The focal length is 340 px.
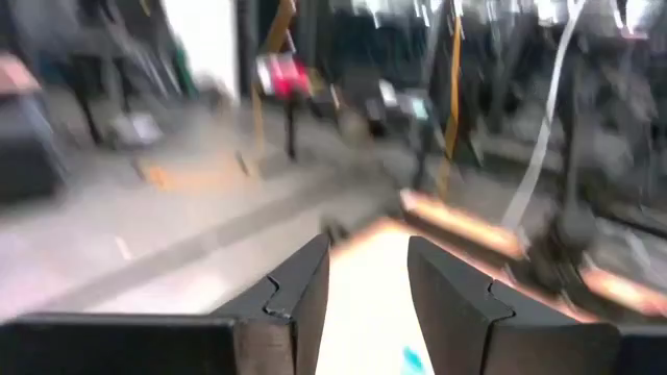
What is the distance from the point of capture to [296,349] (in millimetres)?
60

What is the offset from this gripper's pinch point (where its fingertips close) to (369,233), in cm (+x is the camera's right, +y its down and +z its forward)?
(6.9, 8.5, 71.1)

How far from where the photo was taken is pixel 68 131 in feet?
11.04

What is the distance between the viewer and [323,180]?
306.9 centimetres

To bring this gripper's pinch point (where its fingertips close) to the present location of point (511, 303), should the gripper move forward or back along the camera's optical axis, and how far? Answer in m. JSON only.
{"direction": "back", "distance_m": 0.046}

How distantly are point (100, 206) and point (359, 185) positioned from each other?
1995mm

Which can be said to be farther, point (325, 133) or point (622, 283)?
point (325, 133)

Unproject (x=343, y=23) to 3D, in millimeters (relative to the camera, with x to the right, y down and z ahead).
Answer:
(76, -1906, 3820)

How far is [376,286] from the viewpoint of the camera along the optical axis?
0.66 metres

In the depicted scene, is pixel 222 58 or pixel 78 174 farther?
pixel 222 58

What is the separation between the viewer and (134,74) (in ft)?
11.72

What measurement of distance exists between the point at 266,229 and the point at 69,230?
1214 mm

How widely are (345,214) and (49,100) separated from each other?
3.77 meters

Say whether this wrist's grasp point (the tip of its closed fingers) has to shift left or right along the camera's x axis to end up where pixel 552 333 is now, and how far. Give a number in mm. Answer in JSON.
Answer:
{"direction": "right", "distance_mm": 19}

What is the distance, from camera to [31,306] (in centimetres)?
156.1

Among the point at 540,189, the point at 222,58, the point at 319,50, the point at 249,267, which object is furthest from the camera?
the point at 222,58

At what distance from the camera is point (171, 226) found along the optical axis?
223.2 centimetres

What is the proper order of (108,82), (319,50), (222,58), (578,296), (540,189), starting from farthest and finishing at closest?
(222,58), (319,50), (108,82), (540,189), (578,296)

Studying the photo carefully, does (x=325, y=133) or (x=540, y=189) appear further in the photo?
(x=325, y=133)

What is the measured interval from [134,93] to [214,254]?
2639 mm

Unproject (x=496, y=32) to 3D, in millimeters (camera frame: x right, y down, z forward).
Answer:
(1422, -1407, 2974)

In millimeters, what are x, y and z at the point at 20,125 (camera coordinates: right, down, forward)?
(-2014, -416, 2126)

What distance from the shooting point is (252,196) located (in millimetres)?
2695

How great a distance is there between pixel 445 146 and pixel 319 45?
228.1cm

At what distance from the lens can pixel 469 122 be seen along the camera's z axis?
2630 millimetres

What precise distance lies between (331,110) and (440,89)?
1522 mm

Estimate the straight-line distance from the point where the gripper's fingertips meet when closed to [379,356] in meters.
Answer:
0.47
